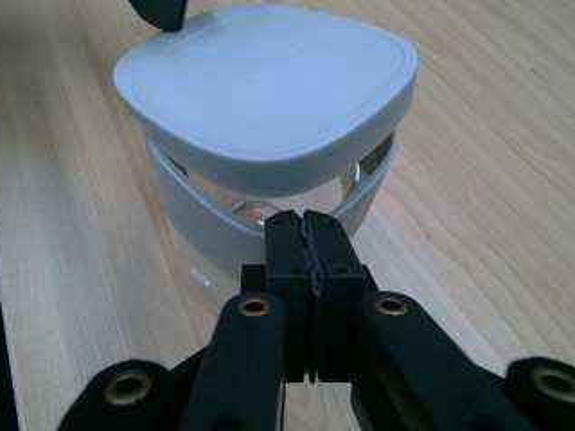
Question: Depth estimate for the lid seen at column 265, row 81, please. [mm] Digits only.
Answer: 102

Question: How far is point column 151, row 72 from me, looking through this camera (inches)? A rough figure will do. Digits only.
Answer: 5

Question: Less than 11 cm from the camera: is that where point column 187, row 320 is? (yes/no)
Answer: no

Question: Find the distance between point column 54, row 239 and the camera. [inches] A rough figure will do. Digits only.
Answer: 8

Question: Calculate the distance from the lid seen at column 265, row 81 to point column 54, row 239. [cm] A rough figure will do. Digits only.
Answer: 17

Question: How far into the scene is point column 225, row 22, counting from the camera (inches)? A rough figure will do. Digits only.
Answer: 6

